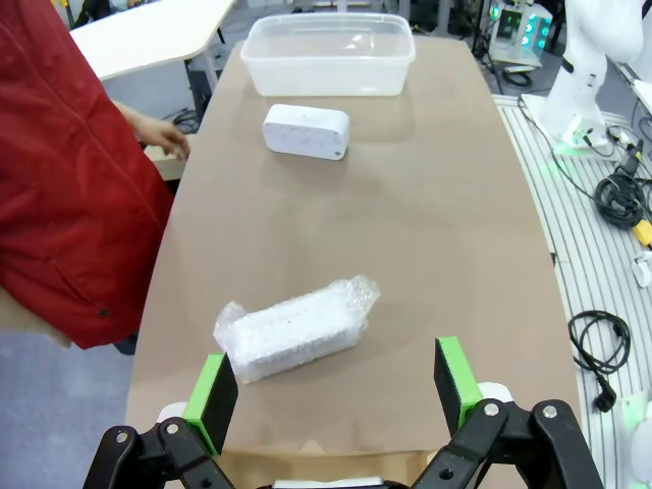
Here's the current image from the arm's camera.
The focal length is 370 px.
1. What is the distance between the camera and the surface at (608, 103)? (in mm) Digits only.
2081
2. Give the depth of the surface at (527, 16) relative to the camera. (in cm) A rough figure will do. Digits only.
212
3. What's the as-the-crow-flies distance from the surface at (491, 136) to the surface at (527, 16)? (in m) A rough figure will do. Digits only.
2.47
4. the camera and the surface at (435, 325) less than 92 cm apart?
Yes.
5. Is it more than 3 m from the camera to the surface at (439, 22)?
No.
